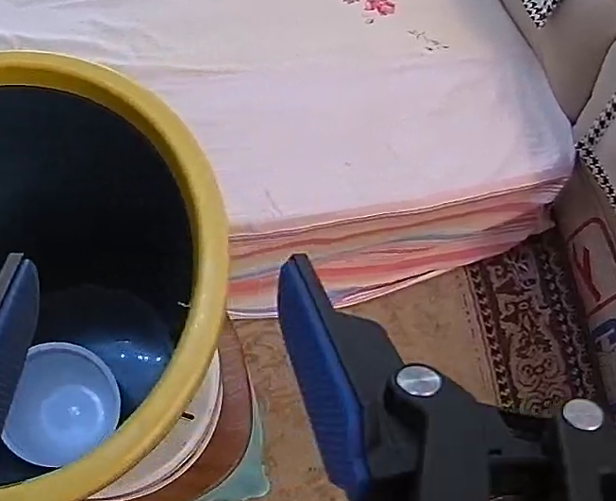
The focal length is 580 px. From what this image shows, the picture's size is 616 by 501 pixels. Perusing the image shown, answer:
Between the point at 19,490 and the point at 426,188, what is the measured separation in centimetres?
70.6

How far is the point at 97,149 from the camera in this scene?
0.286m

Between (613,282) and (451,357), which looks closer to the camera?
(613,282)

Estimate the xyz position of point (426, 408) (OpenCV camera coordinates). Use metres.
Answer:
(0.018, 0.024, 0.083)

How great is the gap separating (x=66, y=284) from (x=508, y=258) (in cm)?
80.8

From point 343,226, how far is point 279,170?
11.8 cm

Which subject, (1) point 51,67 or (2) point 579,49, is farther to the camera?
(2) point 579,49

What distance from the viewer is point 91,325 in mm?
395

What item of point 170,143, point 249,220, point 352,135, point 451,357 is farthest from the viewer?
point 451,357

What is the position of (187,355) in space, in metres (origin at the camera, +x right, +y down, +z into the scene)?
(-0.042, 0.039, 0.206)

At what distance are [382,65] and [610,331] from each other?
57.4cm

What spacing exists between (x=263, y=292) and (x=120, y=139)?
61.6cm

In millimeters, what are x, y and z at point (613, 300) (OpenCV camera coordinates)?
(485, 101, 823)

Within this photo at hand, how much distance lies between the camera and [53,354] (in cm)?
37.2

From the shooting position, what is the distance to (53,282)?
1.284 ft

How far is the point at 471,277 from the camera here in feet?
3.206

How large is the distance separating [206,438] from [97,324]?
151 millimetres

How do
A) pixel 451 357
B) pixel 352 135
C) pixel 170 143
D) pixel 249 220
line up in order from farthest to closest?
1. pixel 451 357
2. pixel 352 135
3. pixel 249 220
4. pixel 170 143

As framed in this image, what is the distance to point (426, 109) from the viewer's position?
2.857ft

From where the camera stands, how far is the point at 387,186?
803 mm

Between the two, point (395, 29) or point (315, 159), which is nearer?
point (315, 159)

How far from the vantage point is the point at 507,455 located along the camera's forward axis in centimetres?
8.1

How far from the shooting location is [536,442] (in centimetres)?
8.4
